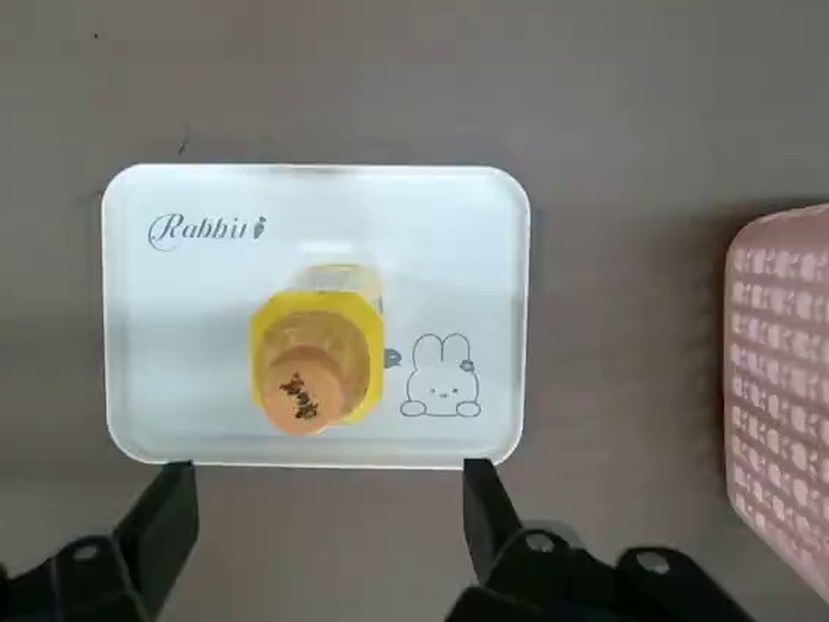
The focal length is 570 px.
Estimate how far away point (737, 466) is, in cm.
39.6
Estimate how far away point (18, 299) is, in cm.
41.9
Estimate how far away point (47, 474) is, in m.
0.429
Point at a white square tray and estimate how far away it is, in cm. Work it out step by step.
Location: (206, 242)
Endpoints: (104, 314), (525, 318)
Size in pixels = √((525 - 104)² + (318 - 314)²) = 421 px
Real size ≈ 31.1 cm
Depth = focal length × real size / size in pixels = 570 × 31.1 / 421 = 42.1 cm
